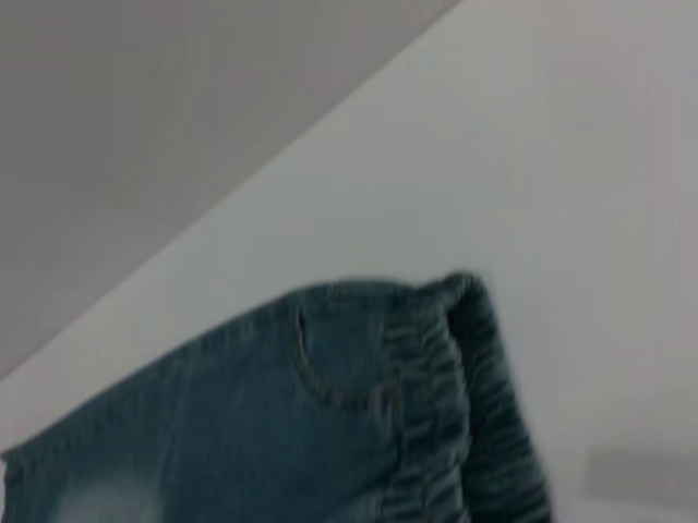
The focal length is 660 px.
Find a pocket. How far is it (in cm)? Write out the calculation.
Position in the image: (340, 367)
Edges: (341, 410), (345, 313)
Size in the image = √((345 - 341)² + (410 - 313)²) = 97 px
Real size ≈ 5.8 cm
Depth = focal length × real size / size in the image = 660 × 5.8 / 97 = 39.5 cm
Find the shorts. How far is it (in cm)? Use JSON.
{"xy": [354, 402], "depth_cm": 37.6}
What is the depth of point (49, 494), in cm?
57.7
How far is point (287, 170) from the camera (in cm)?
51.4
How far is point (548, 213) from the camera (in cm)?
34.9
